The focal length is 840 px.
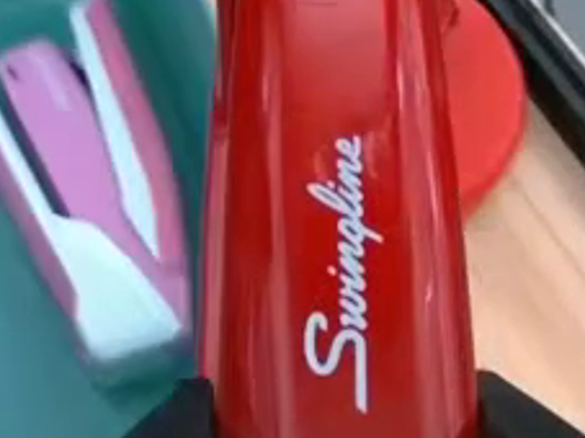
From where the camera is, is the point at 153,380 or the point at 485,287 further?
the point at 485,287

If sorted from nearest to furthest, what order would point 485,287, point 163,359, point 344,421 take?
point 344,421, point 163,359, point 485,287

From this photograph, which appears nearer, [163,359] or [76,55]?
[163,359]

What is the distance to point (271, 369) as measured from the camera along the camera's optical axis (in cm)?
9.2

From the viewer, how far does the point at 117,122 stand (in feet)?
1.109

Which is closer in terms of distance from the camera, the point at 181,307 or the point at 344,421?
the point at 344,421

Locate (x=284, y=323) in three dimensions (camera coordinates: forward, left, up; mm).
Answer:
(94, 1, -12)

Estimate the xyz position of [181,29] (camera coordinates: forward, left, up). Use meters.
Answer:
(0.337, 0.045, 0.075)

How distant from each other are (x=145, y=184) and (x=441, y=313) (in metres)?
0.243

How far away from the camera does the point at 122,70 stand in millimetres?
351

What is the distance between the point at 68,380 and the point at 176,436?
0.249 m

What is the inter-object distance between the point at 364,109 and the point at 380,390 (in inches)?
1.41

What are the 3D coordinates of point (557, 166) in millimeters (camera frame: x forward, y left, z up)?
(397, -123, 24)

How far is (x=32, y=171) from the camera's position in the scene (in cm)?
33.1

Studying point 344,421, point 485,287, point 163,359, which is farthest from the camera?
point 485,287

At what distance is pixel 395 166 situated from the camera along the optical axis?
10.3cm

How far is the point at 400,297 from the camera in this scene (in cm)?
9.5

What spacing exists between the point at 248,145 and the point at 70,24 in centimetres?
30.9

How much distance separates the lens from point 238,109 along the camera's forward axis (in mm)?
110

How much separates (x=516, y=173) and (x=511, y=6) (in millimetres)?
89

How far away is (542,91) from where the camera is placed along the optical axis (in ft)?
1.338

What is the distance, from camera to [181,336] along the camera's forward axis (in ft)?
0.998

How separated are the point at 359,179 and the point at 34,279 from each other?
0.852 feet
